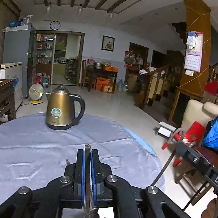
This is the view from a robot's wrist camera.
Tell me how far into the scene the round grey-clothed table located at (34, 147) sits, measured from the camera. No need to be exact. Answer: 0.5 m
How much further away from here is the point at (80, 90) than the gold electric kettle located at (62, 109)? No need to be exact. Answer: 3.5 m
So how far away from us is the point at (53, 138) in this picture? No need to be exact. Answer: 0.6 m
How far away does the point at (63, 31) sit from the point where this was shot? No need to be exact. Answer: 3.9 m
Determine whether the point at (120, 26) is located at a distance greater than 10 m from the camera. Return a boolean. Answer: false
What's the distance from my viewpoint to the point at (189, 104)? No need to be exact. Answer: 1.7 m
Is the point at (36, 104) nearer than 3.2 m to the camera or not? Return a boolean. Answer: true
